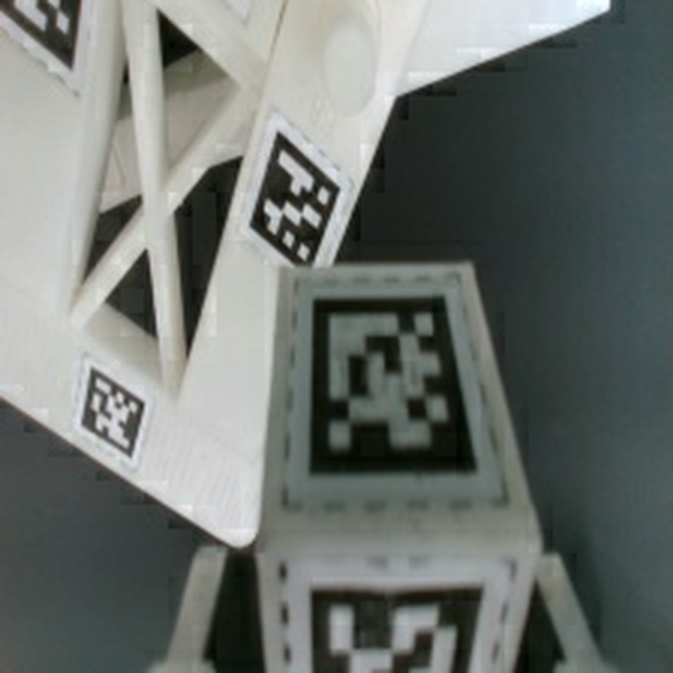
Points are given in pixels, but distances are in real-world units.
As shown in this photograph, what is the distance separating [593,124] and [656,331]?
91 millimetres

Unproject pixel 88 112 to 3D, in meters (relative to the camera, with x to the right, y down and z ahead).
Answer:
(-0.071, -0.035, 0.135)

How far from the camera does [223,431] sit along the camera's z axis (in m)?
0.175

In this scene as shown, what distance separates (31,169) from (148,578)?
25.8cm

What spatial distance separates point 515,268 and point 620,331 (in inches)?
2.71

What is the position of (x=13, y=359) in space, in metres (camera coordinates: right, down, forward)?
(-0.119, 0.006, 0.173)

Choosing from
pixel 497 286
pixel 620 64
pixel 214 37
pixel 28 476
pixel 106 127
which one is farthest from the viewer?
pixel 28 476

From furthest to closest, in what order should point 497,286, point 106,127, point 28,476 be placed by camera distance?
point 28,476, point 497,286, point 106,127

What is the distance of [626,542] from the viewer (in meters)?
0.331

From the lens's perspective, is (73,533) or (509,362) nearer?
(509,362)

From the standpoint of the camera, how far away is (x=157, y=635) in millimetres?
380

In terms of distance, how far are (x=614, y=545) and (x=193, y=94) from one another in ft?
1.042

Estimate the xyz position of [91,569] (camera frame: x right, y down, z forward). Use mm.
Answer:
(-185, 100, 353)

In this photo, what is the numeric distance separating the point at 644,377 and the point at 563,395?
0.046m

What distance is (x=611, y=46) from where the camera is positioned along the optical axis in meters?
0.217

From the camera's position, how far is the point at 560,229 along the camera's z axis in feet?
0.820

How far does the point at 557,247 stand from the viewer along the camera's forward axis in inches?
9.98

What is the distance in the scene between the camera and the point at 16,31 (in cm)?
12.5

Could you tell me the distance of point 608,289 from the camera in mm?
263

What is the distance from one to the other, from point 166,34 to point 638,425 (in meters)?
0.296

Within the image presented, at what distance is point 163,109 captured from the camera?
149 millimetres

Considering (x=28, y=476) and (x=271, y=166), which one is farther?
(x=28, y=476)

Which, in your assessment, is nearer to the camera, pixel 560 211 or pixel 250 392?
pixel 250 392
